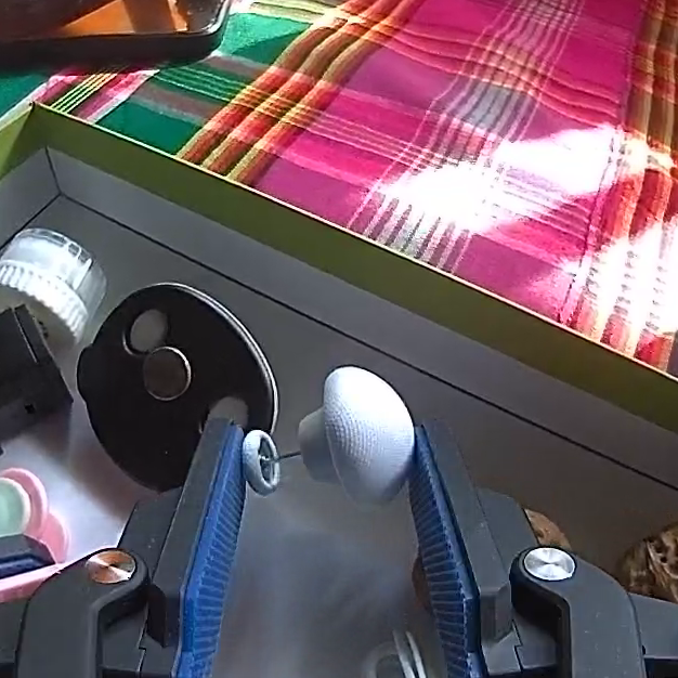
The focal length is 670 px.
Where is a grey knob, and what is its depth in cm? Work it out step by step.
Location: (364, 434)
Opposite edges: (337, 485), (390, 384)
Apparent span = √((390 − 337)² + (485 − 384)²) = 114 px
Actual span ≈ 2.0 cm
Depth = focal length × actual span / apparent span = 670 × 2.0 / 114 = 11.8 cm
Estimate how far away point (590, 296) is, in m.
0.174
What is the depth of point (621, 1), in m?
0.298
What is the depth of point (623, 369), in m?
0.122
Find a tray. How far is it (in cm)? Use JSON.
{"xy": [539, 331], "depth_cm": 12.7}
